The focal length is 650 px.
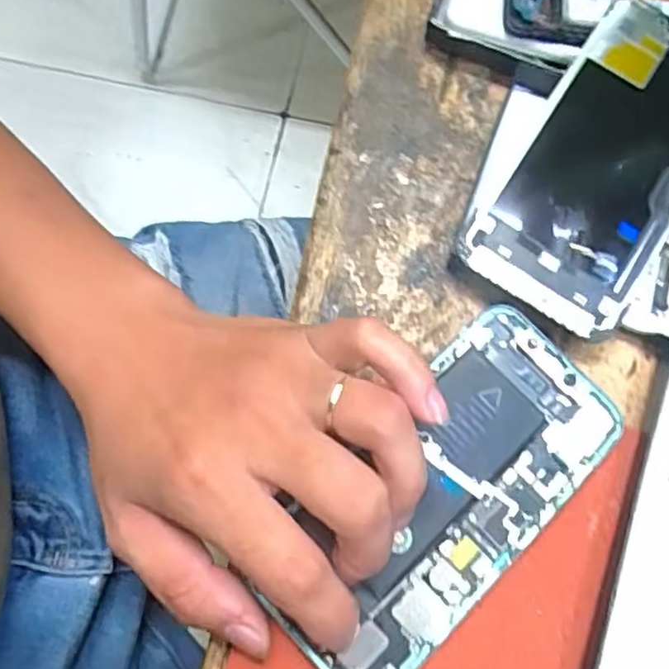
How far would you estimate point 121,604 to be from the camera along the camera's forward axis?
16.20 inches

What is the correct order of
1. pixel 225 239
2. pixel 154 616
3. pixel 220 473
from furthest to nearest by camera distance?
1. pixel 225 239
2. pixel 154 616
3. pixel 220 473

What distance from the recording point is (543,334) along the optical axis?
0.265m

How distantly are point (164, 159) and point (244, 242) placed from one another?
664mm

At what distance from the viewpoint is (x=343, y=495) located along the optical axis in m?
0.204

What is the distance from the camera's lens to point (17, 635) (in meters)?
0.376

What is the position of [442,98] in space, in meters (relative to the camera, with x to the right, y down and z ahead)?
(0.052, -0.112, 0.302)

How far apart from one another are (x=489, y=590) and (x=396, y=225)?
0.155 m

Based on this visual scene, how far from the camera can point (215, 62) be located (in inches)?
42.19

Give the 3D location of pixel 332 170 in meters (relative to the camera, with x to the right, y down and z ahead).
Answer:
(0.000, -0.075, 0.296)

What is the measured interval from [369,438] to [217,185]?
37.05 inches

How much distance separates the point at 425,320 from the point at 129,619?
27.5 cm

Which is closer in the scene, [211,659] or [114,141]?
[211,659]

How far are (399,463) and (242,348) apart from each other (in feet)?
0.240

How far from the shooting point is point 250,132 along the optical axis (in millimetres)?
1073

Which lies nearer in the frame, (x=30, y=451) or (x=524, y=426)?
(x=524, y=426)

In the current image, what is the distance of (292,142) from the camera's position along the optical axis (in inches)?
42.22

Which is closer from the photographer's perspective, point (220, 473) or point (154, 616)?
point (220, 473)

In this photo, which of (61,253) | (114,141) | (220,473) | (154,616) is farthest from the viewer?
(114,141)

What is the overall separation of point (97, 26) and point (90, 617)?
39.29 inches

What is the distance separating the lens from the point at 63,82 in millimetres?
1098

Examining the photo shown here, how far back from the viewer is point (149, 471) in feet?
0.742

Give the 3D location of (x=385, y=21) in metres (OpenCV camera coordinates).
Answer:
(0.025, -0.152, 0.310)
